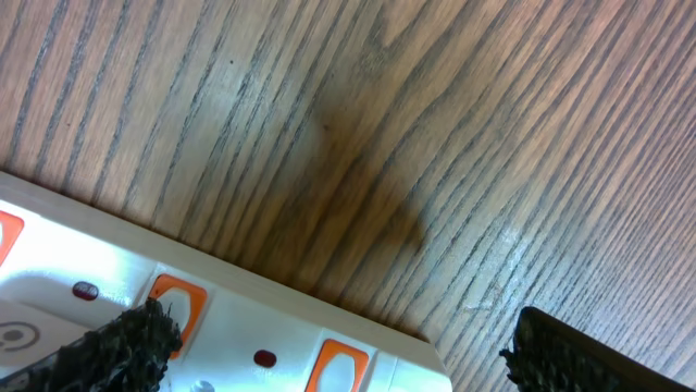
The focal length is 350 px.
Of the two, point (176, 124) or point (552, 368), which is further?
point (176, 124)

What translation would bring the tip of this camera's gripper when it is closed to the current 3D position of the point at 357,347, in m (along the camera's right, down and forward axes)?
(0.004, 0.013, 0.016)

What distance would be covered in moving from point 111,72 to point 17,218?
0.167ft

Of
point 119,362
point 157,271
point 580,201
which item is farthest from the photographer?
point 580,201

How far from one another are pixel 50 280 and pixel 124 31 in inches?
3.04

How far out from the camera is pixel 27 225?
0.329ft

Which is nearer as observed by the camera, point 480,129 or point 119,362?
point 119,362

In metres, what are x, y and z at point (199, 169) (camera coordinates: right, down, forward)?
(-0.049, -0.008, 0.118)

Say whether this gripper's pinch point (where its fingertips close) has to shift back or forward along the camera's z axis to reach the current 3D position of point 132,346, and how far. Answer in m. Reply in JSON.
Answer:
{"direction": "back", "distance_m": 0.017}

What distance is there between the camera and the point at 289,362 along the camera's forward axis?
0.351 feet

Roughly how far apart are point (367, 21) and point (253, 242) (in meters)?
0.082

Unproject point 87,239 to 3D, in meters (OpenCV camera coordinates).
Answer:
(-0.076, 0.013, 0.103)

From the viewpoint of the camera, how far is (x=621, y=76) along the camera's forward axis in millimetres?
119

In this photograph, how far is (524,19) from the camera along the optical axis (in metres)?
0.114

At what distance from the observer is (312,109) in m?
0.116

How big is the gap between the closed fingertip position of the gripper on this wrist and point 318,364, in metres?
0.023

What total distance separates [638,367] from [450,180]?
0.072 metres

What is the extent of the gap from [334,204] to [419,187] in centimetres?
3.0

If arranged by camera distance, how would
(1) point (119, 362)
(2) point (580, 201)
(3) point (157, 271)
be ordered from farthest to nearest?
(2) point (580, 201), (3) point (157, 271), (1) point (119, 362)

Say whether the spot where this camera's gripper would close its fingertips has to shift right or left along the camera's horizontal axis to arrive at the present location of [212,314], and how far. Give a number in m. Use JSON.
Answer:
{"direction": "left", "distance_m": 0.039}

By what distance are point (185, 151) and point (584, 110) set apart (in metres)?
0.137

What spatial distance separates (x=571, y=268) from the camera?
0.133m

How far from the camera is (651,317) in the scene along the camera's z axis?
0.455 ft

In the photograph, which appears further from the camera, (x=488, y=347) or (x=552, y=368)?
(x=488, y=347)

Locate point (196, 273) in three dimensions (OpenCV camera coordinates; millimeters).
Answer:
(-46, 24, 108)

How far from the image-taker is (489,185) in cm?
12.4

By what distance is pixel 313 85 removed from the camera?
4.52 inches
